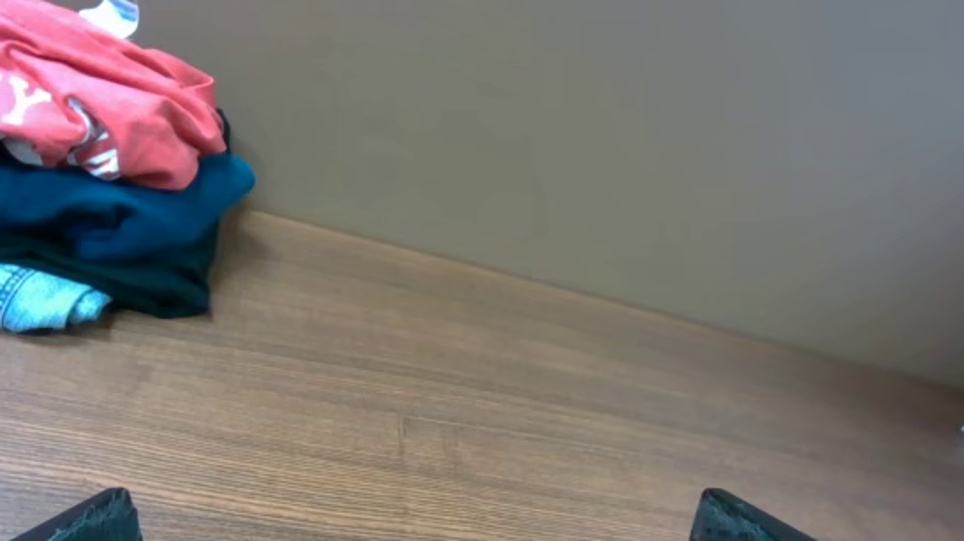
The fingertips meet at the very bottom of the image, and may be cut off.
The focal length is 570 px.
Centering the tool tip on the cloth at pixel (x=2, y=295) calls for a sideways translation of 24.8 cm to the left.
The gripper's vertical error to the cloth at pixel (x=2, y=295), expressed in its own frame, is 6.5 cm down.
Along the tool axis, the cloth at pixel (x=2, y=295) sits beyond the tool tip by 23.5 cm.
